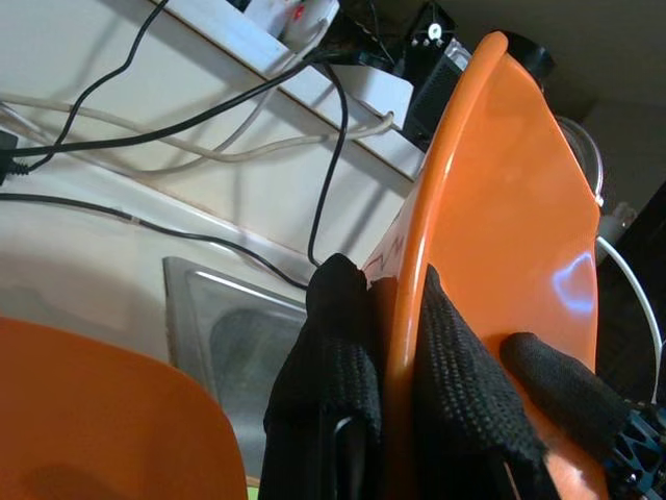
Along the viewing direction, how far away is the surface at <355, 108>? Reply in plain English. Relative to the camera, the surface at <355, 108> sits at a depth of 18.1 in.
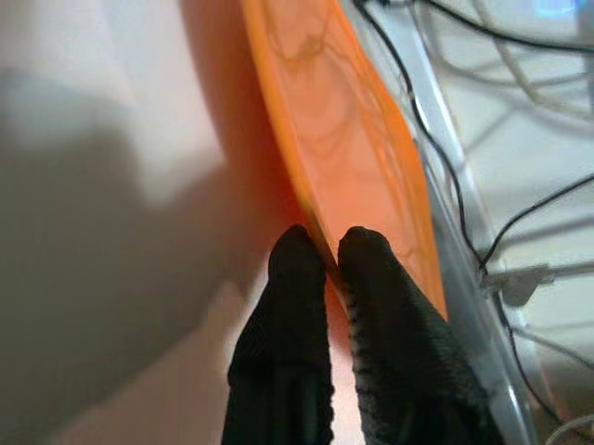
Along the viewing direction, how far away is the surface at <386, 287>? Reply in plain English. Relative to the camera, the surface at <386, 287> sits at a depth of 2.8 in.
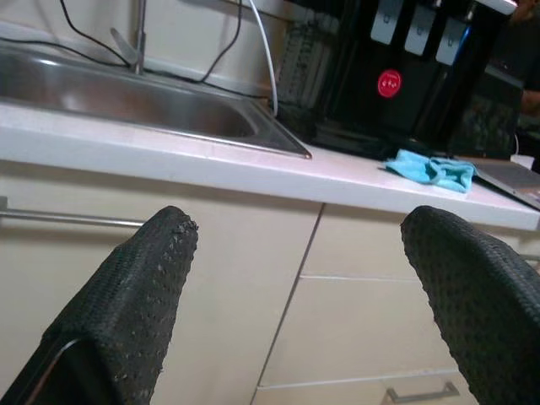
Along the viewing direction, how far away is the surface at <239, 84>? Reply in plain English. Relative to the camera, the surface at <239, 84> sits at a depth of 34.1 in.
